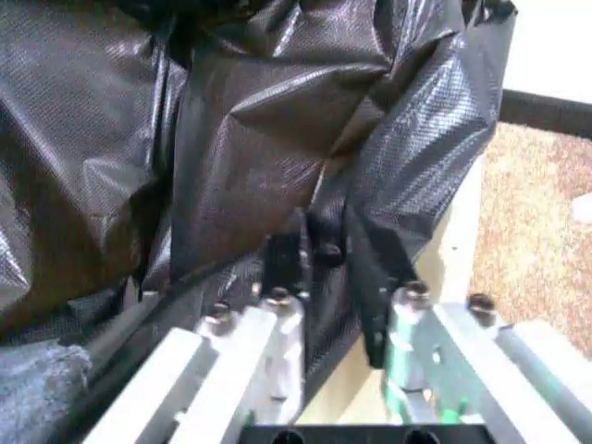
Guess how far the surface at (534, 161) is from the lens.
a) 18.5 inches b) 10.1 inches c) 5.5 inches d) 33.8 inches
Answer: a
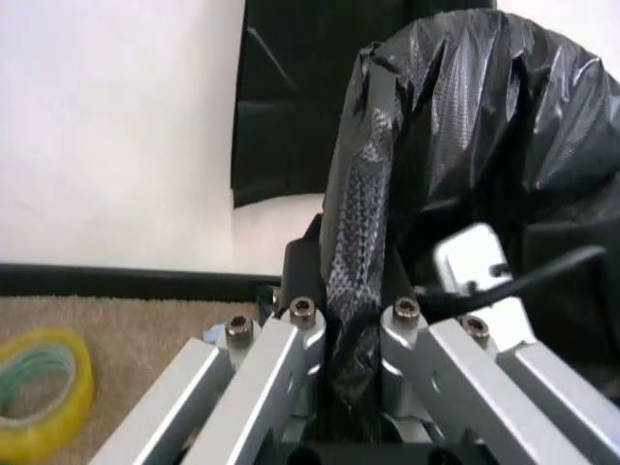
Guess how far the garbage bag located at (465, 125) is from the lens.
a) 5.4 inches b) 9.5 inches
Answer: a
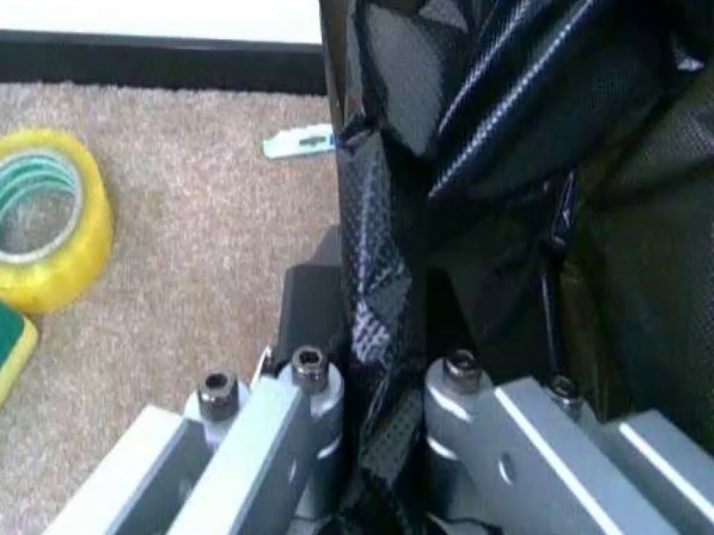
Guess how far the surface at (280, 436) is from the lens.
a) 7.3 inches b) 2.9 inches c) 4.6 inches
Answer: b
